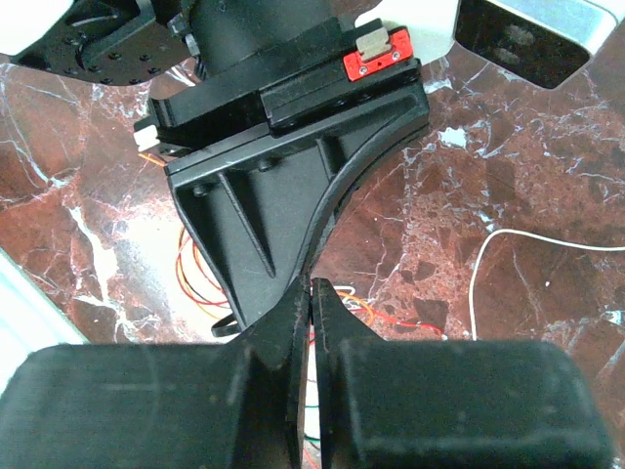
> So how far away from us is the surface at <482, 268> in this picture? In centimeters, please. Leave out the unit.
27.8
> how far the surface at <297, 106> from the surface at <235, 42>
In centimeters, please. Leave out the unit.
3.5
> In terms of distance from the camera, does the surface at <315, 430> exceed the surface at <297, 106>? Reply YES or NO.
YES.
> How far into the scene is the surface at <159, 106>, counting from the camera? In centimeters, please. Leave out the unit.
13.0
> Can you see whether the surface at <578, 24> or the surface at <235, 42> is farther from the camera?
surface at <235, 42>
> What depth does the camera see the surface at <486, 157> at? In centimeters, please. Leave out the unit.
27.2
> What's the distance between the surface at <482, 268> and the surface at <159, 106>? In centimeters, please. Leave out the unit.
23.9
